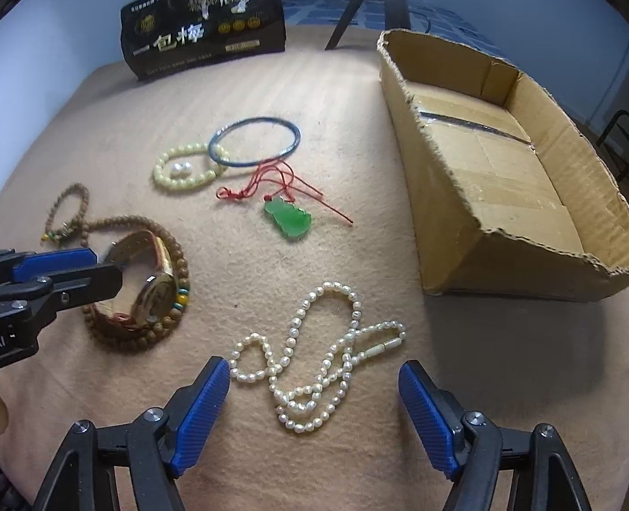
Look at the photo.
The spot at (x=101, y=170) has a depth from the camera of 0.204 m.
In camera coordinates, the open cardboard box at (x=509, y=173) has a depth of 0.178 m.
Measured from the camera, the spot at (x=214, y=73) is 0.283 m away.
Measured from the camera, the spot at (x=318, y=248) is 0.151 m away.
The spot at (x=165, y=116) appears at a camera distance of 0.237 m.
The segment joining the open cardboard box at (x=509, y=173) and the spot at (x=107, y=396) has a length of 0.328 m.
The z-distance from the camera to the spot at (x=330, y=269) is 0.145 m.
